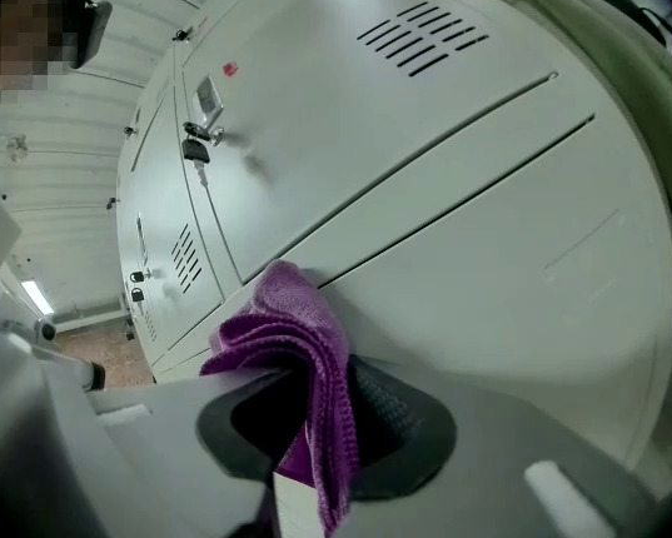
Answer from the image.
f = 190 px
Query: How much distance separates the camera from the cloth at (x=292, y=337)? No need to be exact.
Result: 10 centimetres from the camera.
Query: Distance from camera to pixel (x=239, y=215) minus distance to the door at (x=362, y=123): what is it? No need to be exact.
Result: The gap is 5 centimetres.
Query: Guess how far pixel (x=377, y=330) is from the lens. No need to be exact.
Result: Around 11 centimetres.
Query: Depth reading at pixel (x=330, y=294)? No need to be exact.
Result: It's 11 centimetres away.
